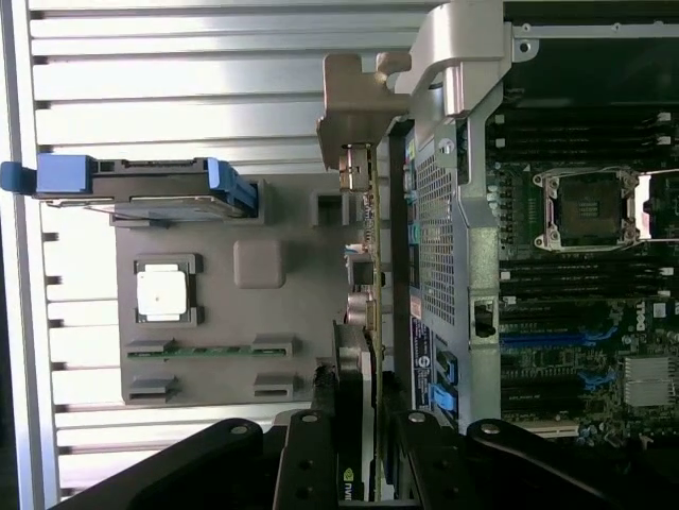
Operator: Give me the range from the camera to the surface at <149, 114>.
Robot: 15.1 in
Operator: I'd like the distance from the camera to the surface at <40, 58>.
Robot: 15.1 in
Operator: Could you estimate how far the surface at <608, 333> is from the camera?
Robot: 14.4 in
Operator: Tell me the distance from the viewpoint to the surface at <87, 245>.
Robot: 15.1 in
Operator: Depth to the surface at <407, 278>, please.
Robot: 14.8 in
